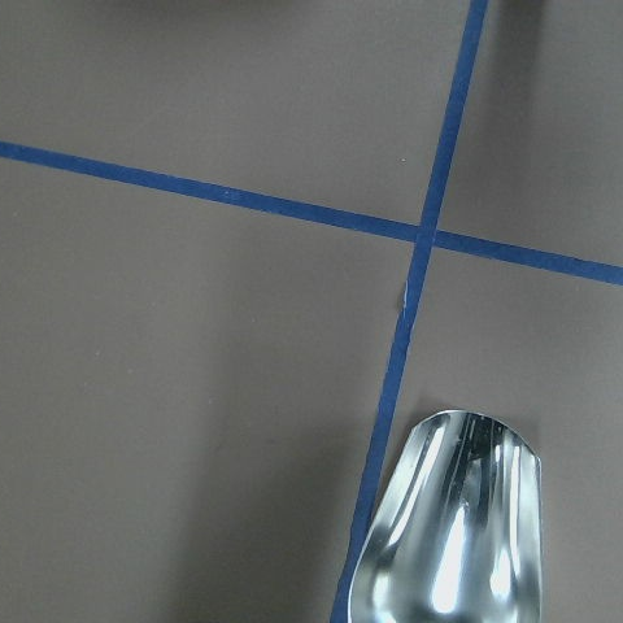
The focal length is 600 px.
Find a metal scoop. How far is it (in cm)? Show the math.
Location: (451, 552)
Endpoints: (374, 516), (539, 516)
Apparent size = 539 − 374 = 165 px
Real size ≈ 8.9 cm
Distance from the camera = focal length × real size ÷ apparent size = 600 × 8.9 ÷ 165 = 32.4 cm
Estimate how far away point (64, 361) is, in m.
0.373
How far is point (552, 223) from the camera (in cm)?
34.4
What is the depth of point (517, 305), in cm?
34.4
